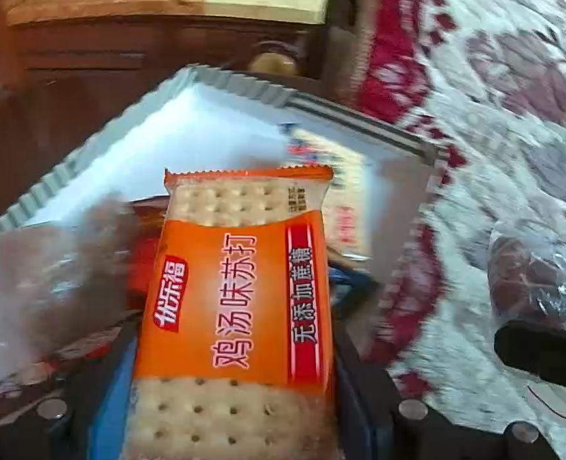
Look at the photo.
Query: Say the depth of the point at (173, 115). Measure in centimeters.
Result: 31.6 cm from the camera.
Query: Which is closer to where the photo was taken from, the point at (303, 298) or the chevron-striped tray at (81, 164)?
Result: The point at (303, 298), it seems.
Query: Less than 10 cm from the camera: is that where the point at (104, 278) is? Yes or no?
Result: No.
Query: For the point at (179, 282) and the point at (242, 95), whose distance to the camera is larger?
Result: It would be the point at (242, 95).
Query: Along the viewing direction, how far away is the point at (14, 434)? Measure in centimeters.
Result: The camera is 5.8 cm from the point at (14, 434).
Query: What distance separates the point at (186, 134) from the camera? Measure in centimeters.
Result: The camera is 30.8 cm from the point at (186, 134).
